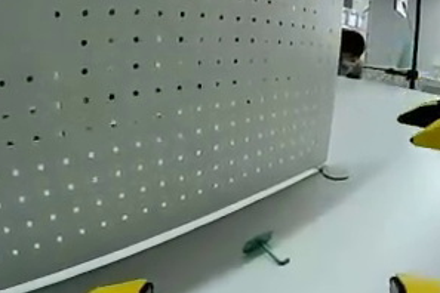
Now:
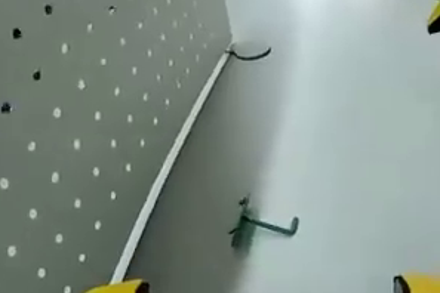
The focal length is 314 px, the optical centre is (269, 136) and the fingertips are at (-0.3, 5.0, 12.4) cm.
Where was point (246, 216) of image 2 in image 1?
[263, 244]
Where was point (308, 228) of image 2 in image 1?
[298, 267]
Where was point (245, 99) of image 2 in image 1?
[307, 197]
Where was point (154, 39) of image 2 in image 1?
[258, 132]
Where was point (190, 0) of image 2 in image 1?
[291, 122]
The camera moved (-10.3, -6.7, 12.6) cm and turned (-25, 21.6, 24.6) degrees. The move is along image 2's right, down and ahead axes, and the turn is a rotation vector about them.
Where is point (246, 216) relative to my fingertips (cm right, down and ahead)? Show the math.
In image 1: (263, 244)
Lens distortion: small
With the camera's turn undone = (263, 244) rotated by (25, -21.6, -24.6) degrees = (161, 126)
Disparity in y = 126 - 216 = -90 px
Pixels from centre = 126 - 136 = -10 px
Depth = (focal length * move down - pixels from centre * move ahead) / disparity = (314 * (-6.7) - (-10) * 12.6) / (-90) = (-2103.8 - (-126)) / (-90) = -1977.8 / (-90) = 22.0 cm
Right of the camera = (x - centre x) * depth / focal length = (246 - 269) * 22.0 / 314 = -1.6 cm
Down from the camera = (y - centre y) * depth / focal length = (216 - 136) * 22.0 / 314 = 5.6 cm
From the fingertips = (right, down, depth) - fingertips = (-1.6, 5.6, 22.0) - (-0.3, 5.0, 12.4) = (-1.3, 0.6, 9.6) cm
Is that point where the fingertips would close? no
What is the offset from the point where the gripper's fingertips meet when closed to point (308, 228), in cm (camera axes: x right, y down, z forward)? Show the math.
In image 1: (298, 267)
Lens distortion: large, but it has little effect on this depth
With the camera's turn undone = (298, 267) rotated by (25, -21.6, -24.6) degrees = (202, 129)
Disparity in x = 202 - 308 = -106 px
Pixels from centre = 202 - 269 = -67 px
Depth = (focal length * move right - pixels from centre * move ahead) / disparity = (314 * (-10.3) - (-67) * 12.6) / (-106) = (-3234.2 - (-844.2)) / (-106) = -2390 / (-106) = 22.5 cm
Right of the camera: about 2.9 cm
Down from the camera: about 6.8 cm
From the fingertips = (right, down, depth) - fingertips = (2.9, 6.8, 22.5) - (-0.3, 5.0, 12.4) = (3.2, 1.8, 10.1) cm
Is that point where the fingertips would close? no
